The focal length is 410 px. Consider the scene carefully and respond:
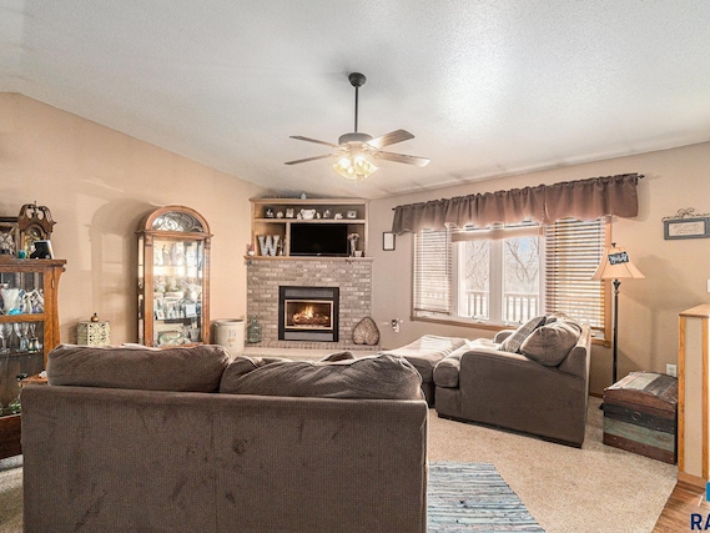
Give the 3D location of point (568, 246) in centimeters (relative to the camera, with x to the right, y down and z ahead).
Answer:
(231, -22, 452)

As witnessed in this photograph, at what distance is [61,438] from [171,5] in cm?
246

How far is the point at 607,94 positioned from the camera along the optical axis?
2.97 m

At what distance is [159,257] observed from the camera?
16.6ft

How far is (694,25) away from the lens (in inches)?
88.2

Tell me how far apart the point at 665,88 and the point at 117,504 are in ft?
12.9

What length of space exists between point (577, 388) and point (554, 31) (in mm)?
2365

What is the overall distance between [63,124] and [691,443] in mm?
6205

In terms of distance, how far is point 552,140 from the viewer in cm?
387

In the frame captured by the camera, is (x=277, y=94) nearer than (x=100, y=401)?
No

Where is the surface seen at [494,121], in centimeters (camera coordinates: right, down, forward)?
(121, -125, 360)

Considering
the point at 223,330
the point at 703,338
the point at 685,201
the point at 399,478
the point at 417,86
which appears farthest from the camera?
the point at 223,330

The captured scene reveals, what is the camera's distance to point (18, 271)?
9.77 feet

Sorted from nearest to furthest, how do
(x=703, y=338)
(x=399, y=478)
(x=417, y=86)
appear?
1. (x=399, y=478)
2. (x=703, y=338)
3. (x=417, y=86)

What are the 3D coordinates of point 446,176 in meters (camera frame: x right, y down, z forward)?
(1.14, -1.12, 5.20)

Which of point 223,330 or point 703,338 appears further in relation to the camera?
point 223,330

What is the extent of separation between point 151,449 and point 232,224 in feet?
15.8

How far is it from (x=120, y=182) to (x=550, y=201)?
16.4ft

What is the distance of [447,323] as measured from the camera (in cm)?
558

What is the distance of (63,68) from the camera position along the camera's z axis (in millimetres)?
3569

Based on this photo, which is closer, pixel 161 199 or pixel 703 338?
pixel 703 338

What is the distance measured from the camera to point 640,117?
3.30m

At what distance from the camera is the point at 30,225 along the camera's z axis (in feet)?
12.9
